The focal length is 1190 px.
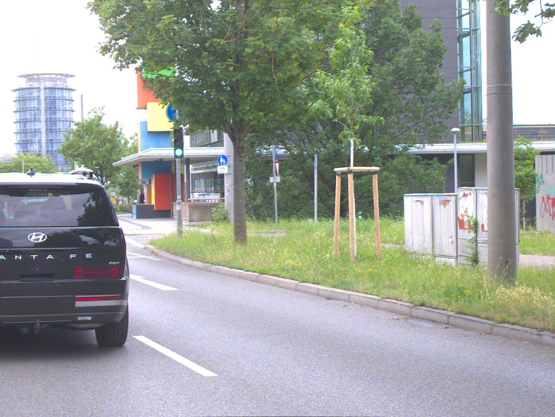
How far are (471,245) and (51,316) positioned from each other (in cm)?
1054

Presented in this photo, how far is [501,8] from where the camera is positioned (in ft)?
51.8

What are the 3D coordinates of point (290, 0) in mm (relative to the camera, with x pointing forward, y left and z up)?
(25765, -280, 4474)

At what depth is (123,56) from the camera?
29206 mm

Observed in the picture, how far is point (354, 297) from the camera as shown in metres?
16.3

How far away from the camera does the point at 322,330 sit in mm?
13070

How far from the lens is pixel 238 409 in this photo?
8.33m

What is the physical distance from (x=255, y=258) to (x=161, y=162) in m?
45.3

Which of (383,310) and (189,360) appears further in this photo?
(383,310)

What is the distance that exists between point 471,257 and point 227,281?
13.8 ft

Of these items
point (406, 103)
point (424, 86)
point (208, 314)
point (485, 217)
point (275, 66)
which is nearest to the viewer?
point (208, 314)

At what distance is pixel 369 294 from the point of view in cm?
1615

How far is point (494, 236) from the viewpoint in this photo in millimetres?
18657

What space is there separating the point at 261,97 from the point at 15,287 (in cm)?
1791

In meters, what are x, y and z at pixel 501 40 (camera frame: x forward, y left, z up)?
(15.71, -2.96, 2.21)

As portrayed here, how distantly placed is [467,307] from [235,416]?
6165mm

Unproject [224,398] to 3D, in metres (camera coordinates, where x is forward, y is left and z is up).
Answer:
(8.76, 0.39, -1.39)

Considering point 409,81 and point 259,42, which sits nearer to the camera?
point 259,42

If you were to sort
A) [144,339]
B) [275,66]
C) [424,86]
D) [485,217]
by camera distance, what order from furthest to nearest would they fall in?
1. [424,86]
2. [275,66]
3. [485,217]
4. [144,339]

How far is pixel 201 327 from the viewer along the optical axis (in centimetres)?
1347

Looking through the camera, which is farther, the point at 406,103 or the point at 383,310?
the point at 406,103

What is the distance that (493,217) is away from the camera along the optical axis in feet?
61.2

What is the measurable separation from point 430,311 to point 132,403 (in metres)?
6.15
